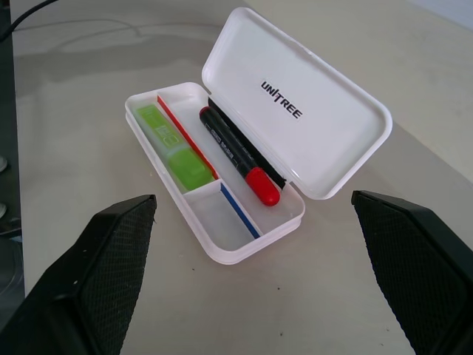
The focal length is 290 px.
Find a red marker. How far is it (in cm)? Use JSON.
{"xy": [255, 177], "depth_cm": 24.1}
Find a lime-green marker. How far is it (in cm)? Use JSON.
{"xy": [174, 151], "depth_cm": 25.3}
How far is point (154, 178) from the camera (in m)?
0.256
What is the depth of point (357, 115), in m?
0.214
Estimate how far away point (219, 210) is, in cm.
22.9
